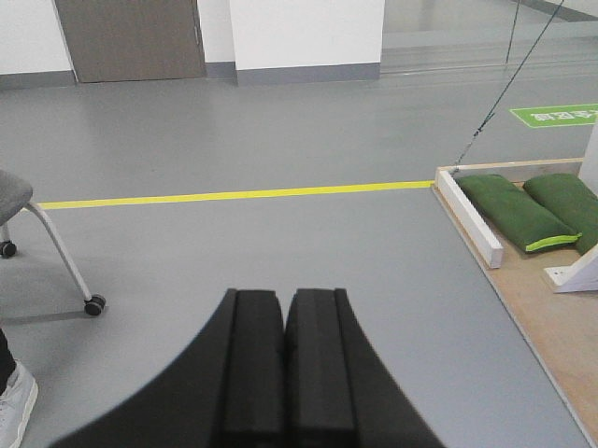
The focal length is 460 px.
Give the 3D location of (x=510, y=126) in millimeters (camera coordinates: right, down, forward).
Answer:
(1146, -406, 2383)

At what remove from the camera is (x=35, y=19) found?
3119mm

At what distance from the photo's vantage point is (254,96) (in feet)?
9.723

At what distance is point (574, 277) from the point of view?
1.300m

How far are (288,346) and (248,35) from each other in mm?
3089

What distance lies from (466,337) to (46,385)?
1.101 meters

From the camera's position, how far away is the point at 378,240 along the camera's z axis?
1613 millimetres

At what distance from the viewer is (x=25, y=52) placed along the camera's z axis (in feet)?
10.626

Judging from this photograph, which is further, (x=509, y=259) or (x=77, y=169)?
(x=77, y=169)

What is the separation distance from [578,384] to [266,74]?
2.548 m

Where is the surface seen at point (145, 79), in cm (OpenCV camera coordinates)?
(-103.2, -91.2, 335.9)

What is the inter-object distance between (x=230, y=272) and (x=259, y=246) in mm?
156

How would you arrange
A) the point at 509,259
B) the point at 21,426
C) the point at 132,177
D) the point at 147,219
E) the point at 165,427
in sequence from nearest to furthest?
the point at 165,427, the point at 21,426, the point at 509,259, the point at 147,219, the point at 132,177

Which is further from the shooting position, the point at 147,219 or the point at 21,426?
the point at 147,219

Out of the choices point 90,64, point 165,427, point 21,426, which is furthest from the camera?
point 90,64

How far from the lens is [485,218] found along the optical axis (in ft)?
5.356

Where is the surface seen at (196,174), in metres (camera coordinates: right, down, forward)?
(-0.418, -0.143, 2.120)

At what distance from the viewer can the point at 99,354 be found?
1.268 meters

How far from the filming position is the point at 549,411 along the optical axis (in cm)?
104.1

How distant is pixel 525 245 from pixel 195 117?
1918 mm

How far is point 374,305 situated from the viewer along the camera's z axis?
1353mm

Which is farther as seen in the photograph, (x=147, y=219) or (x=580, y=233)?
(x=147, y=219)

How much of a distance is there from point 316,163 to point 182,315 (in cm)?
102.4
